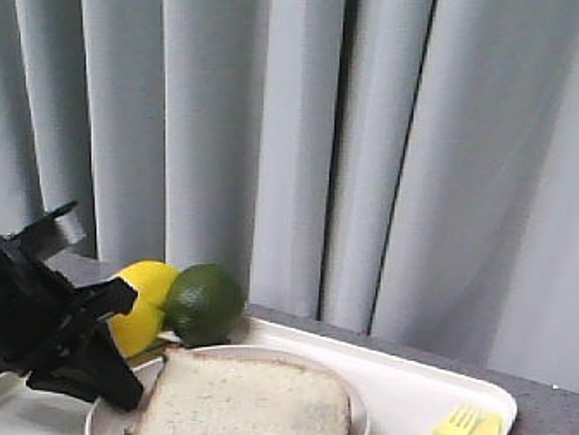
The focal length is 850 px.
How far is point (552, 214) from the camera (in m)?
0.745
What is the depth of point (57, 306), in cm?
57.6
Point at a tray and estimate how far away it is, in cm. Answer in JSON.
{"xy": [30, 430], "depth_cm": 61.3}
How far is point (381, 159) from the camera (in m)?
0.723
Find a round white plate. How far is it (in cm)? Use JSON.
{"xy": [105, 425], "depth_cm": 59.0}
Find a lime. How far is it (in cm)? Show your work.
Location: (205, 304)
Edge pixels: (176, 332), (232, 276)
Apparent span = sqrt((232 - 176)**2 + (332 - 276)**2) = 79 px
Real span ~ 6.8 cm
Distance from the camera = focal length * real span / apparent span = 850 * 6.8 / 79 = 73.2 cm
